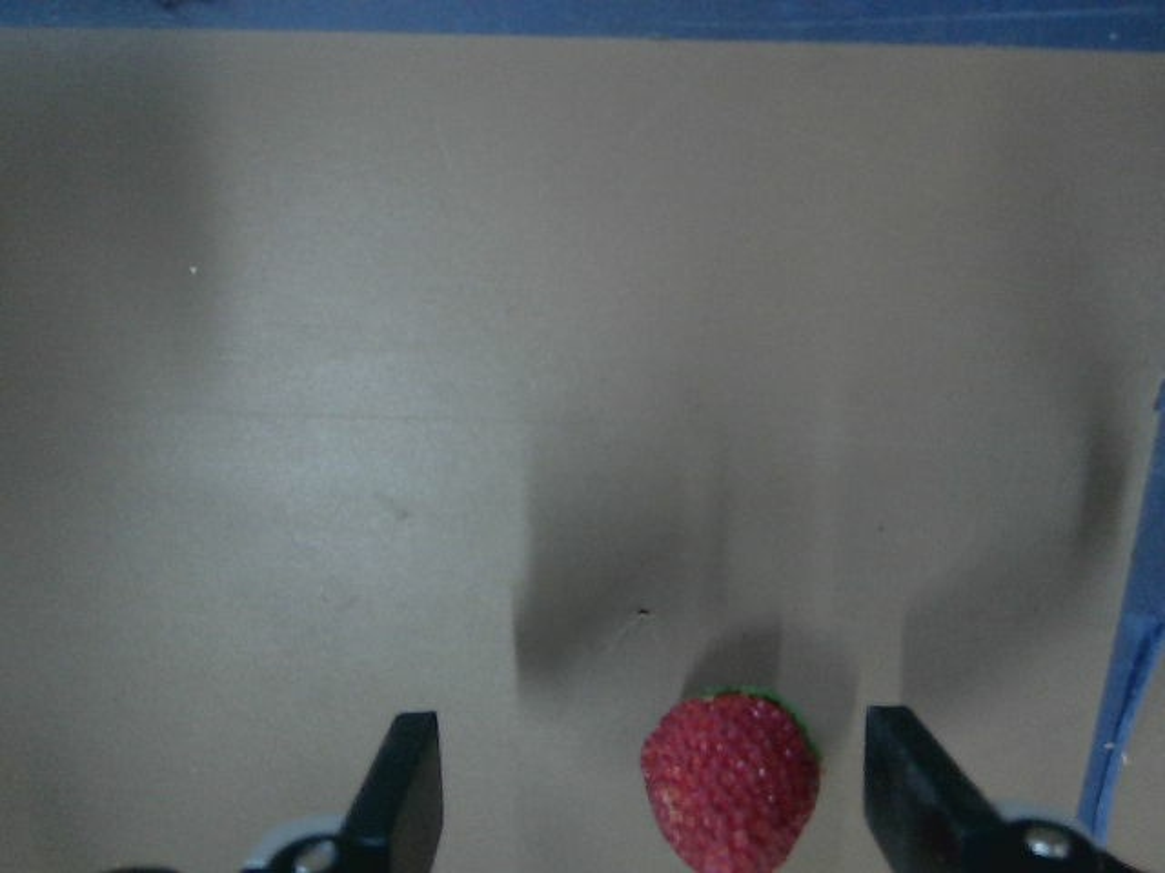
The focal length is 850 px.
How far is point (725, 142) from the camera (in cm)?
14.5
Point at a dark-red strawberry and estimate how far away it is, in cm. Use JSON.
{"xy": [730, 762], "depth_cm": 14.3}
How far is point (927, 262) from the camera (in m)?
0.145
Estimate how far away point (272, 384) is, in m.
0.163
